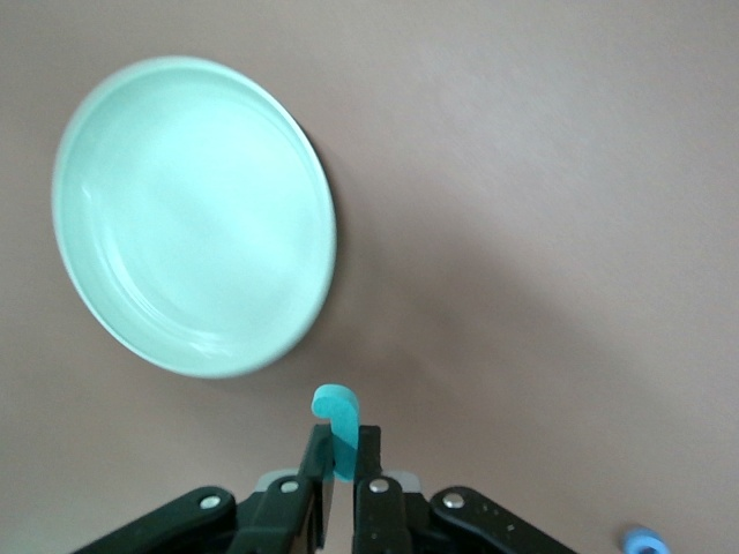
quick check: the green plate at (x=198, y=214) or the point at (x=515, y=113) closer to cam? the point at (x=515, y=113)
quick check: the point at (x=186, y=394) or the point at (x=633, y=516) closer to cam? the point at (x=633, y=516)
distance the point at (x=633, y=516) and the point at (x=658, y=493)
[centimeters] 2cm
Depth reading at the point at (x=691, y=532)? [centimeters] 28cm
